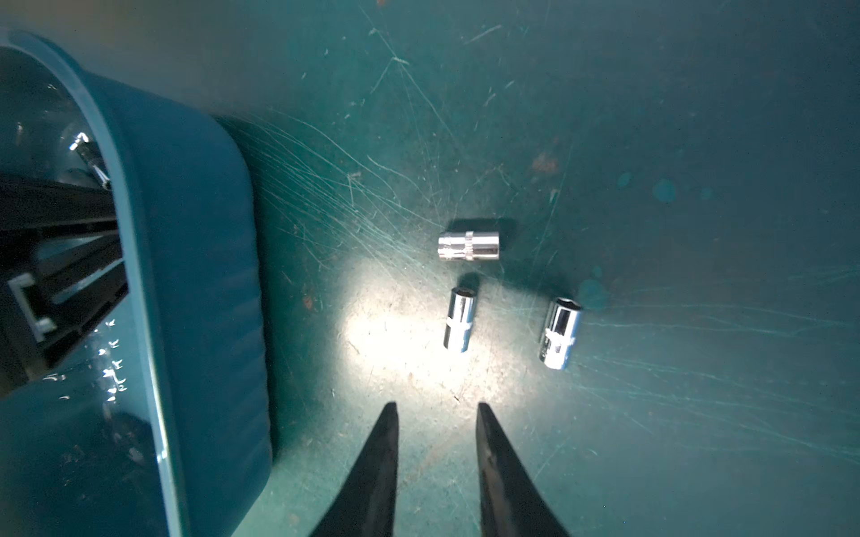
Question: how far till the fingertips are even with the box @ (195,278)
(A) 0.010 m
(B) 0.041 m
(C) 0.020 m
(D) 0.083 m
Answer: (B)

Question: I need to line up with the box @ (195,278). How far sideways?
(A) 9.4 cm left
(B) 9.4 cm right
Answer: (A)

